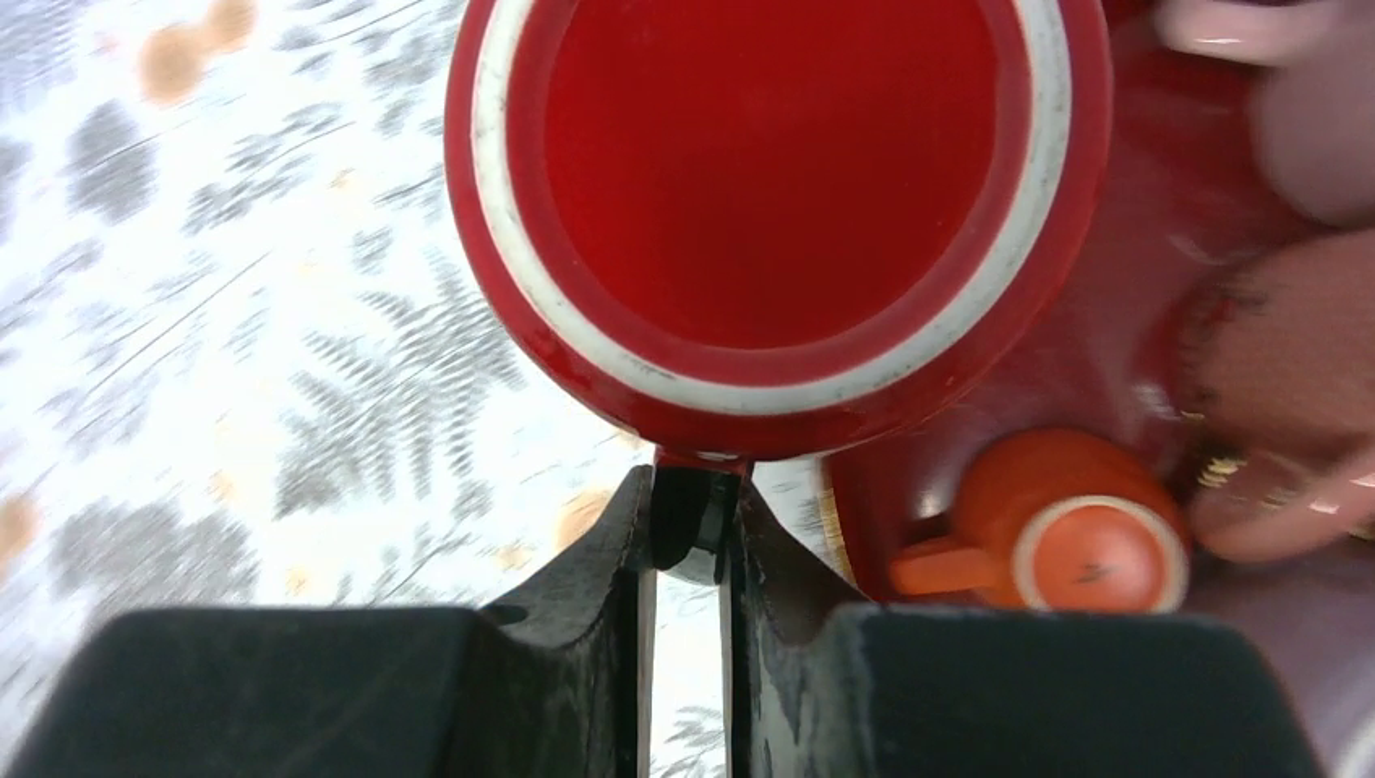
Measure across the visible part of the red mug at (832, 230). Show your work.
Physical span ≈ 9.8 cm
Opposite edges: (459, 230), (1083, 230)
Span in pixels = 1083 - 459 = 624 px
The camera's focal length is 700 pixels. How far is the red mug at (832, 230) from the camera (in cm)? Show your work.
Distance from the camera = focal length * physical span / span in pixels = 700 * 9.8 / 624 = 11.0 cm
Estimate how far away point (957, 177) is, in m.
0.109
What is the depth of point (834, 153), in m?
0.114
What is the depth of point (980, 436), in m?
0.238
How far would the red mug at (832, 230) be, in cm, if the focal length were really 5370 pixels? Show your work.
Distance from the camera = focal length * physical span / span in pixels = 5370 * 9.8 / 624 = 84.3 cm
